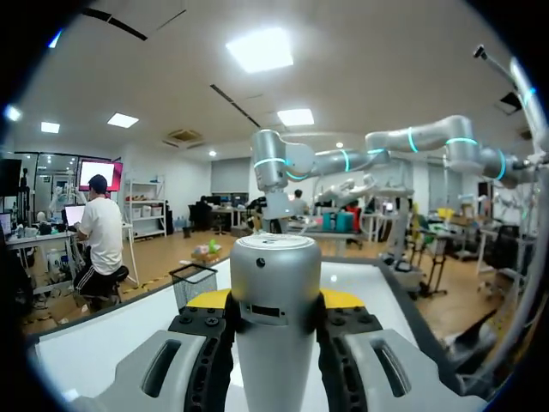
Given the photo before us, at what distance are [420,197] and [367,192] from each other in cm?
358.4

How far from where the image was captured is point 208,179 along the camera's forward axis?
6.057 metres

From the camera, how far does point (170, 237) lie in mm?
4252

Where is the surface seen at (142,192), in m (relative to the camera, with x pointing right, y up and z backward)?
(-3.685, 0.540, -3.900)

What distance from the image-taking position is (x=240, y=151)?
201.47 inches

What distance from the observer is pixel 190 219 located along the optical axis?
17.699 ft

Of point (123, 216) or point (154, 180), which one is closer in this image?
point (123, 216)

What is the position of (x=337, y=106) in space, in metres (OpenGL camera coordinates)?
(0.986, 1.780, -2.576)

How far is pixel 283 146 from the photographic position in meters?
0.555

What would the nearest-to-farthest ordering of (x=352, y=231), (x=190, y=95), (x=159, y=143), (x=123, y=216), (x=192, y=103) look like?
1. (x=352, y=231)
2. (x=190, y=95)
3. (x=192, y=103)
4. (x=123, y=216)
5. (x=159, y=143)

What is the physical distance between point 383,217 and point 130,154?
266.40 inches

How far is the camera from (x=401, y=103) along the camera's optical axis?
6.540ft

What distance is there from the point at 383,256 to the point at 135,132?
17.649 ft

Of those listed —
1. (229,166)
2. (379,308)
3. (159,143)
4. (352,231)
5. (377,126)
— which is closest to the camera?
(379,308)

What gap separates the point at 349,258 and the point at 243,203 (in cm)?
514.1

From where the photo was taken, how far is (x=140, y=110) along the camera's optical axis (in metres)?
2.116

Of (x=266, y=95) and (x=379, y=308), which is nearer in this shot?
(x=379, y=308)

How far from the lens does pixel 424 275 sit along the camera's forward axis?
1.888 m

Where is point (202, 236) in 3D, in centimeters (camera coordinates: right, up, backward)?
(-208.4, -64.8, -459.8)

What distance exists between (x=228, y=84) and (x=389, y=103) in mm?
2451

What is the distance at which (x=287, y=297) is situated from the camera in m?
0.077

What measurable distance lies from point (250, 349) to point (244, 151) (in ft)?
17.935

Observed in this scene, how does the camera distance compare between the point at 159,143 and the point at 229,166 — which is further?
the point at 229,166
